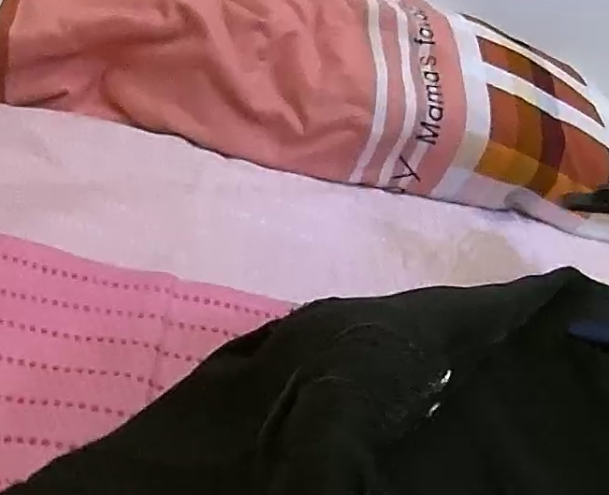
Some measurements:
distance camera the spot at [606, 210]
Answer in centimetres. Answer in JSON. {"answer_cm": 32.7}
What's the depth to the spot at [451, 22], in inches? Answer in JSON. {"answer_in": 18.5}
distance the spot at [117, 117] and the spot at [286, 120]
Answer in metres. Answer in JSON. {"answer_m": 0.120}
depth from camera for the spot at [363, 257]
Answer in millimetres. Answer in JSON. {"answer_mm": 376}
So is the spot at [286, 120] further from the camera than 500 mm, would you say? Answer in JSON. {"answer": false}
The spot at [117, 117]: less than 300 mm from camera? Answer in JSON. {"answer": false}
